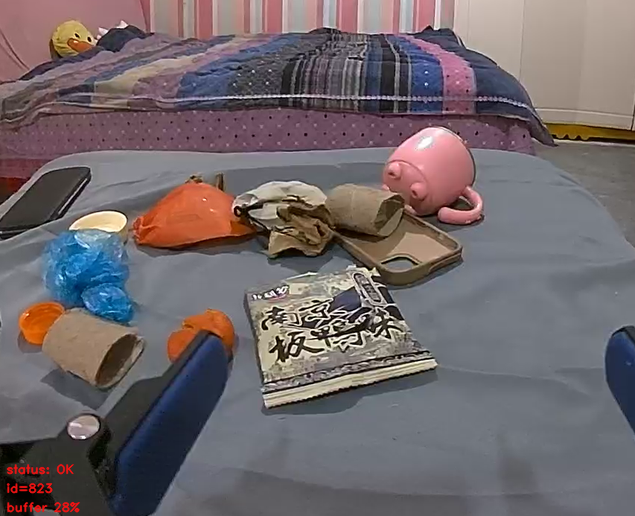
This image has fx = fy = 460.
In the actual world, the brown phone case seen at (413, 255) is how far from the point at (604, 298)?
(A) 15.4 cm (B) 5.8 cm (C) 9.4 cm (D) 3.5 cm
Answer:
(A)
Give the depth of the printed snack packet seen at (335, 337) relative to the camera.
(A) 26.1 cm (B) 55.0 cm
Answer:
(A)
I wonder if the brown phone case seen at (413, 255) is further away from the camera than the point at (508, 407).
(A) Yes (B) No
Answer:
(A)
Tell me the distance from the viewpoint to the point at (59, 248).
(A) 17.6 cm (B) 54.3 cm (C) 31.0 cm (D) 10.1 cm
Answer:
(C)
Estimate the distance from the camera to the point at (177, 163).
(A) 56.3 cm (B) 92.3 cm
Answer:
(A)
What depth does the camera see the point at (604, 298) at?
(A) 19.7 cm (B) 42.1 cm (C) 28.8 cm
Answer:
(C)
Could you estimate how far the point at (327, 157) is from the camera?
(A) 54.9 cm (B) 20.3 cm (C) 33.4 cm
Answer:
(A)
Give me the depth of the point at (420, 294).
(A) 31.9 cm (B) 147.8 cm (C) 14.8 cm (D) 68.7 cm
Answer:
(A)
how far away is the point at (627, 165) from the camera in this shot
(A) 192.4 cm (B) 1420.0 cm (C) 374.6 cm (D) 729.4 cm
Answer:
(A)
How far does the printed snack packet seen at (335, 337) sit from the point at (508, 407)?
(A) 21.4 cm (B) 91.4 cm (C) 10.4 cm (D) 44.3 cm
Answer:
(C)
